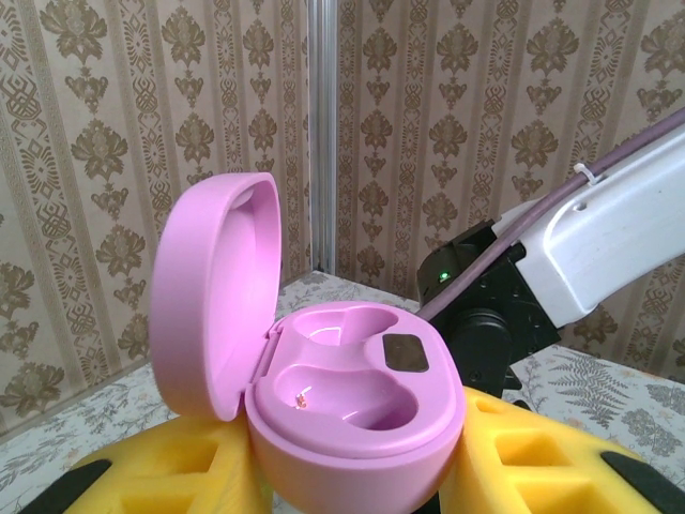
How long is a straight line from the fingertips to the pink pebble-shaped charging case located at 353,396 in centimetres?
1.7
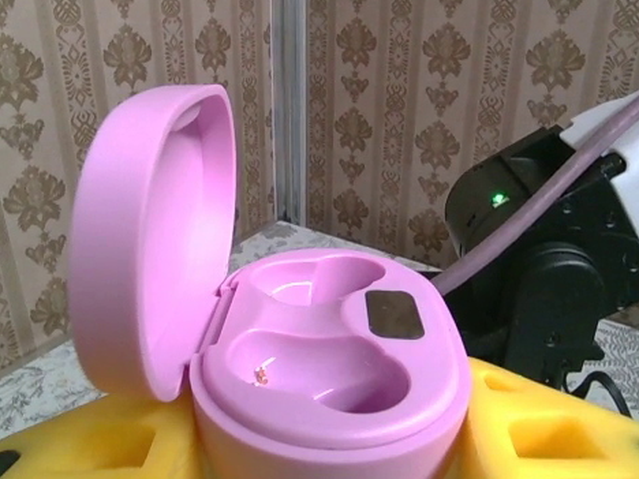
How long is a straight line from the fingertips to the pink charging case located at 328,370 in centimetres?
1.7
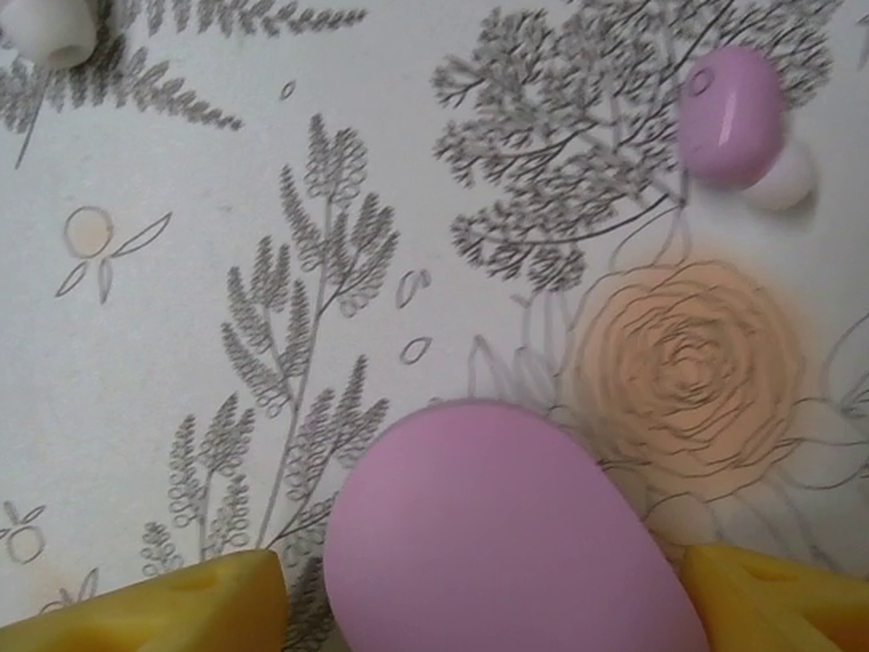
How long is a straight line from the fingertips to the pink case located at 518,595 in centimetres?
2.4
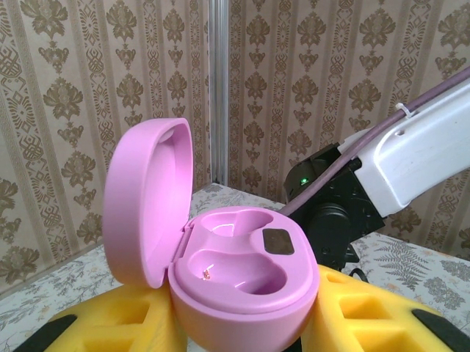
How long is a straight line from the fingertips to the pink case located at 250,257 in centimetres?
1.9
